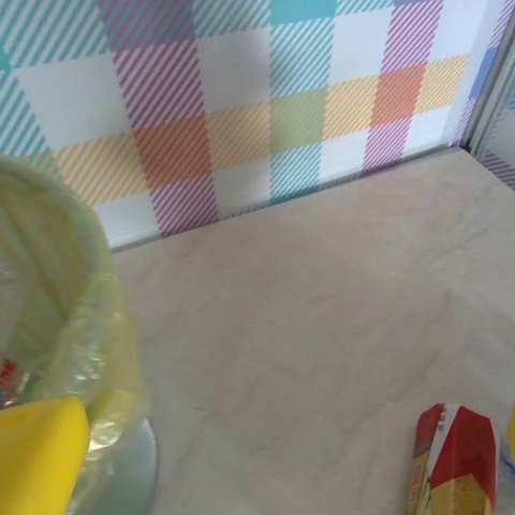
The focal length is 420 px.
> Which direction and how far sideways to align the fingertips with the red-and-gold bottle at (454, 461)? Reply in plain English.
13.7 cm to the right or so.
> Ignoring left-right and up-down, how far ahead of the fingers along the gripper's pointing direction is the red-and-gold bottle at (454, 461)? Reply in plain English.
Roughly 17.7 cm.
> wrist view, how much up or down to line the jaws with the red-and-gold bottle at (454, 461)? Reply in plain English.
Around 24.1 cm down, I think.
